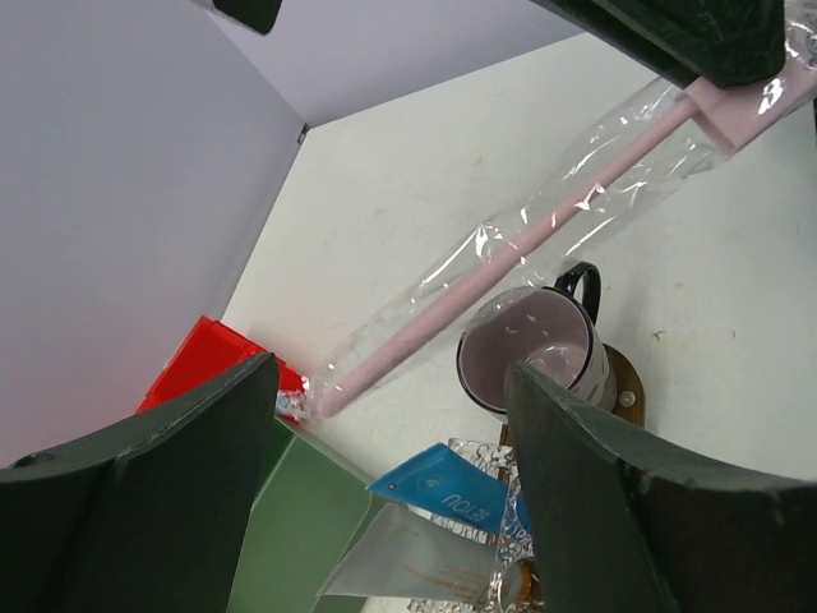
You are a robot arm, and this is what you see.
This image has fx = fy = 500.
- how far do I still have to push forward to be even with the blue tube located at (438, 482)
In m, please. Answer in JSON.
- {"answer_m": 0.011}
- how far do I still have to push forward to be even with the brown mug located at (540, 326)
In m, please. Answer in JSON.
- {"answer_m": 0.141}
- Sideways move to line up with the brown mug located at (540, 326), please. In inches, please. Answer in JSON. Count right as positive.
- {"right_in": 3.9}
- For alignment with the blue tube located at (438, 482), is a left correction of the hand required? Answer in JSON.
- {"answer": false}
